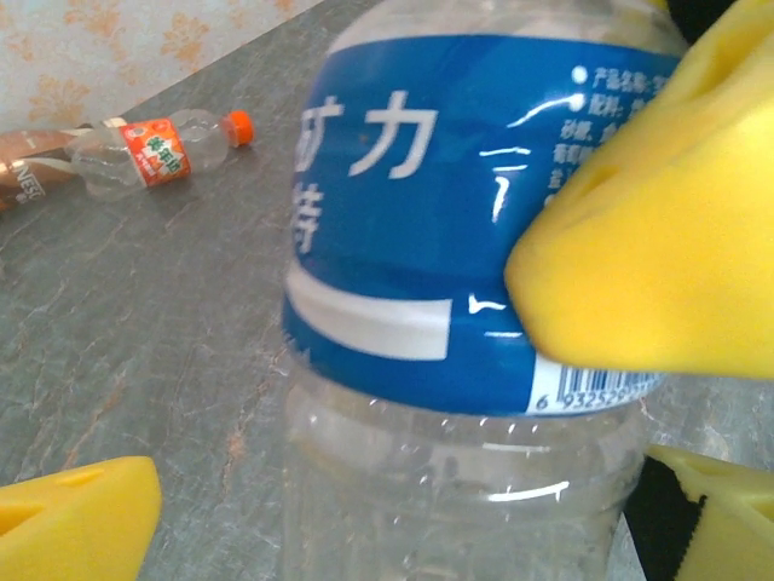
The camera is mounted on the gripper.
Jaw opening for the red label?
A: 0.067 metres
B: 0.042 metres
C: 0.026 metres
B
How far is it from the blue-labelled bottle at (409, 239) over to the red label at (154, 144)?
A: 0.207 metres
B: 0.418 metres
B
